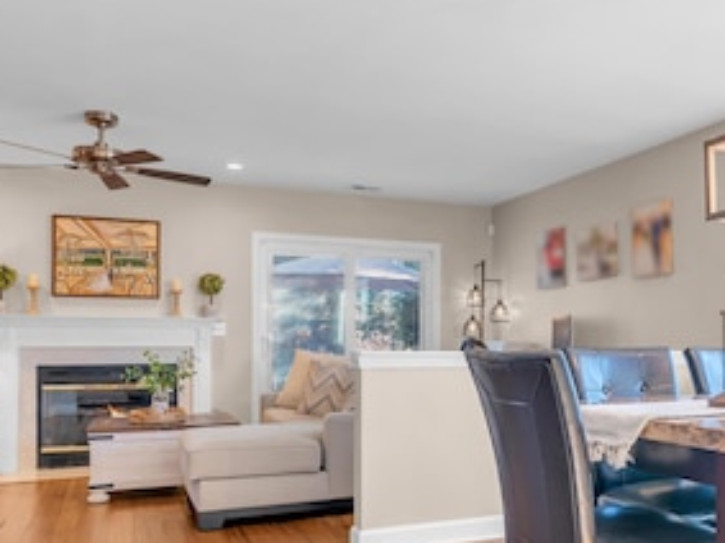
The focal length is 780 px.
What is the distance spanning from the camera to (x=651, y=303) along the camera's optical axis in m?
5.21

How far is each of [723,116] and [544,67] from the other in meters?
1.39

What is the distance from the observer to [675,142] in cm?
508

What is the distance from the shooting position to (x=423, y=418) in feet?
12.1

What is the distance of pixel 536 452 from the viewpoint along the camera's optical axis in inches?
71.4

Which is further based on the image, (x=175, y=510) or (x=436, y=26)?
(x=175, y=510)

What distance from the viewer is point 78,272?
666 cm

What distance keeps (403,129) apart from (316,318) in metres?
2.62

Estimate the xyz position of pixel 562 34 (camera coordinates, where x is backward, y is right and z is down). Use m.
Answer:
(-3.56, 0.92, -1.07)

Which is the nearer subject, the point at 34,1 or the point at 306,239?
the point at 34,1

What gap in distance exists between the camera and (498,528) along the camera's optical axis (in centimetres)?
375

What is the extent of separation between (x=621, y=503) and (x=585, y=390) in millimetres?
460

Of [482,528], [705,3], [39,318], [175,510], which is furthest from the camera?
[39,318]

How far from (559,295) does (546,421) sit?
15.8 feet

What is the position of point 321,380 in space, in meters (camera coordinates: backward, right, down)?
(-5.90, -0.28, 0.82)

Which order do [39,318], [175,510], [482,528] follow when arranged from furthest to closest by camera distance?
[39,318]
[175,510]
[482,528]

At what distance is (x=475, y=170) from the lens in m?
6.25

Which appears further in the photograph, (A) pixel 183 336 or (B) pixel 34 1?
(A) pixel 183 336

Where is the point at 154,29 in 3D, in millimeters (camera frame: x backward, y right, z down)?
(-3789, -881, -1054)

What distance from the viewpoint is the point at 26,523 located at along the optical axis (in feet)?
15.0

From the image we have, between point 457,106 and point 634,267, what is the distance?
182 cm

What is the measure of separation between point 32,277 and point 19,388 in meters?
0.84

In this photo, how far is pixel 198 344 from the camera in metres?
6.73
